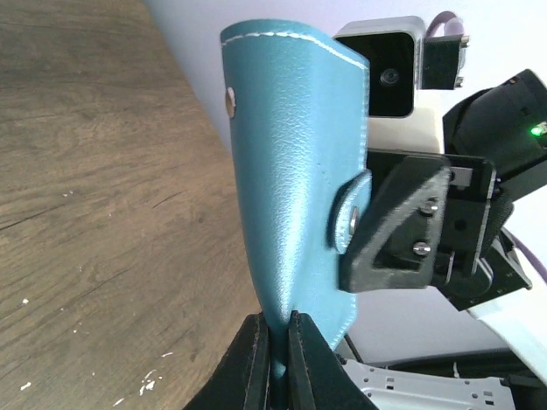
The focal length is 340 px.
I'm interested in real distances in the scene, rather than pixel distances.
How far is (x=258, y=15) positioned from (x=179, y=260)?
0.47 m

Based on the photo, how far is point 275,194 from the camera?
82 millimetres

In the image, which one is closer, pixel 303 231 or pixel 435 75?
pixel 303 231

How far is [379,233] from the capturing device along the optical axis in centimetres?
13.1

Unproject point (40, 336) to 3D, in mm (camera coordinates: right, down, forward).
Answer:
(-233, 131, 340)

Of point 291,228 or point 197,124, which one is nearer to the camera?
point 291,228

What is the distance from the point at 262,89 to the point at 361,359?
2.820ft

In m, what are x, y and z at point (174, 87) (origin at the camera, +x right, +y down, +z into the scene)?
(-0.184, -0.218, 0.640)

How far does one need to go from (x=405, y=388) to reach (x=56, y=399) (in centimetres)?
38.0

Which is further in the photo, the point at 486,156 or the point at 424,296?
the point at 424,296

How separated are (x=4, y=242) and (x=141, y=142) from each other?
23.9 cm

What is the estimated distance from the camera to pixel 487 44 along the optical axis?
1.703ft

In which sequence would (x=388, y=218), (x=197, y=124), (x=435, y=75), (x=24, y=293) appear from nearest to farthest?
(x=388, y=218), (x=435, y=75), (x=24, y=293), (x=197, y=124)

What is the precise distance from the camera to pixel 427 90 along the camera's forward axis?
6.47 inches

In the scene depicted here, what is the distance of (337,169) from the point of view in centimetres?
10.4

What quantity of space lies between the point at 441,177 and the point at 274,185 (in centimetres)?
10.5

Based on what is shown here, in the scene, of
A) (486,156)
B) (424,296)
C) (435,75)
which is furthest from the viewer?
(424,296)

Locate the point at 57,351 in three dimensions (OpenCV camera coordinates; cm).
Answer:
(-22.1, 15.0, 34.6)

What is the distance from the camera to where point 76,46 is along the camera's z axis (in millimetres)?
499

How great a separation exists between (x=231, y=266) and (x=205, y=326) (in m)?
0.12

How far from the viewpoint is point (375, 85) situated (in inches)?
6.66

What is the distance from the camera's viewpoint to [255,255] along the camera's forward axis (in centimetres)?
8.6

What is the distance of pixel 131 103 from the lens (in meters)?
0.54
